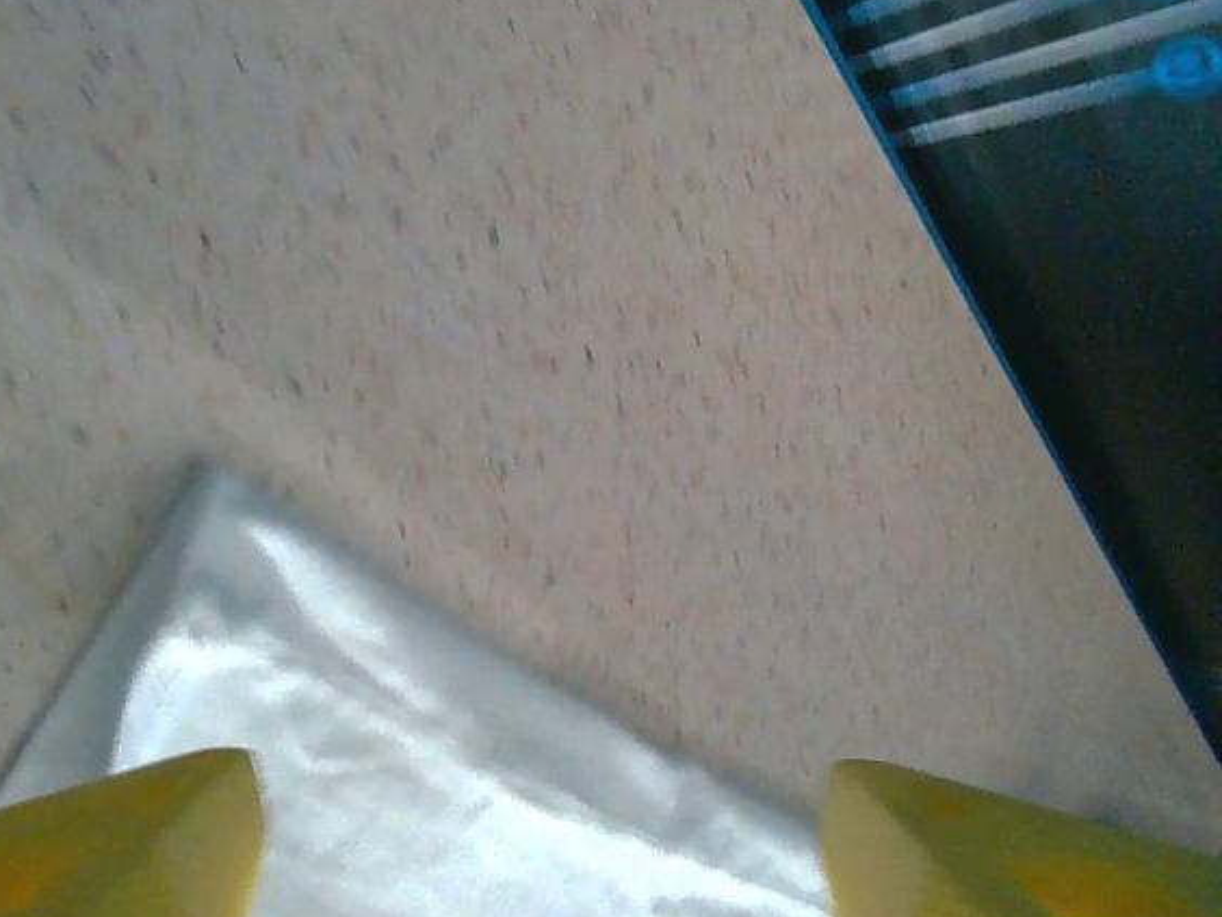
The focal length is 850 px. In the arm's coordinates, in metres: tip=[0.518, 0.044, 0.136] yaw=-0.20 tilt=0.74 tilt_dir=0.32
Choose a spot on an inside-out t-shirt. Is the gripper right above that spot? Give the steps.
Inside-out t-shirt: pixel (486, 837)
Spot straight below the gripper: (211, 590)
Error right in the image ≈ 0.072 m
Error up in the image ≈ -0.084 m
Image right, in the arm's axes = (cos(yaw), sin(yaw)) = (cos(-0.20), sin(-0.20)) = (0.980, -0.199)
Image up, in the arm's axes = (-sin(yaw), cos(yaw)) = (0.199, 0.980)
Move = error right × image right + error up × image up = 0.072 × (0.980, -0.199) + (-0.084) × (0.199, 0.980) = (0.054, -0.097) m
Goal = tip + move = (0.518, 0.044) + (0.054, -0.097) = (0.572, -0.053) m
Distance to move = √(0.054² + (-0.097)²) = 0.111 m
Lined up (within 0.02 m)? 0.111 ≥ 0.02, so no
